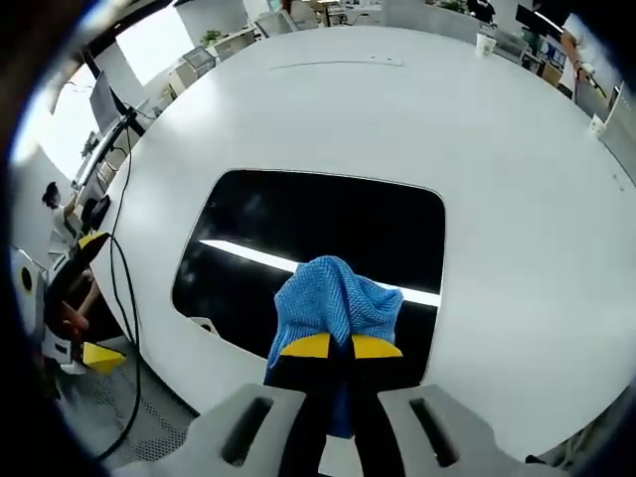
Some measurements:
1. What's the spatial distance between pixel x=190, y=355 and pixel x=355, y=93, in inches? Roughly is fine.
They're about 14in apart.
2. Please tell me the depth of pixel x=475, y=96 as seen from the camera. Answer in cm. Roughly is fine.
It's 22cm away.
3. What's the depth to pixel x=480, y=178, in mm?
That's 161mm.
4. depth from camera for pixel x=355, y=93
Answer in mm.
The camera is 239mm from pixel x=355, y=93.
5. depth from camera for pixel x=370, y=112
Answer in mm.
Close to 215mm.
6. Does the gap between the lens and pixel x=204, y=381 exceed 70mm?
Yes.
